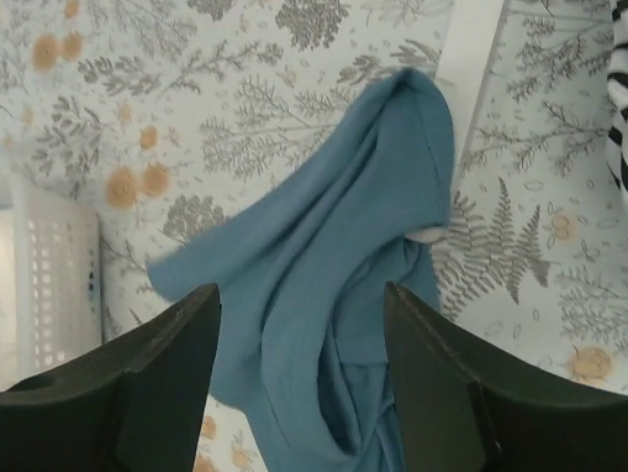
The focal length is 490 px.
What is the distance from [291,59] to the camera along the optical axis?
0.367 m

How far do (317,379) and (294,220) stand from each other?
10.2 centimetres

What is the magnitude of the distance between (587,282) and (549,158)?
0.251 feet

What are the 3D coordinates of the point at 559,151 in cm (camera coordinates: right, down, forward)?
(14.8, -5.1, 29.2)

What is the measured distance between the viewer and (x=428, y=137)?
0.935 ft

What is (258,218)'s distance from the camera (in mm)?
317

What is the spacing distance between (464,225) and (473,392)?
0.257 metres

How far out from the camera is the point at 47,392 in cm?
6.5

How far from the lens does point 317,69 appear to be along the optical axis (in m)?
0.358

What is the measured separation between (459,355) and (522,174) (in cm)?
24.2

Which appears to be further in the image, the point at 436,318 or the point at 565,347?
the point at 565,347

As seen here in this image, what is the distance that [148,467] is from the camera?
0.267ft

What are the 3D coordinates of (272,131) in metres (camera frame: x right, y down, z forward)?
(-0.033, -0.081, 0.374)

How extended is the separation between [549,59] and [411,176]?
0.371 ft

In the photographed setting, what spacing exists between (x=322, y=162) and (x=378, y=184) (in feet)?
0.120

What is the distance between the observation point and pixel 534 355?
11.66 inches

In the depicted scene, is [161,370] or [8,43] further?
[8,43]

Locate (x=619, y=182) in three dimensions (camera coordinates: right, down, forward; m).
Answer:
(0.126, -0.022, 0.199)

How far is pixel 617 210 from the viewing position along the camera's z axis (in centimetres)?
27.9

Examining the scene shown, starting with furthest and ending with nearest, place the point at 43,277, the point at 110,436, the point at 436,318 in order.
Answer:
the point at 43,277 > the point at 436,318 > the point at 110,436

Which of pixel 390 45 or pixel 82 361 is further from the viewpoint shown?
pixel 390 45

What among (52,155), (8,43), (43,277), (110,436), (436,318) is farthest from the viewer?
(8,43)

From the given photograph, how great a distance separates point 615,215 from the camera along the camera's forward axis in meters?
0.279
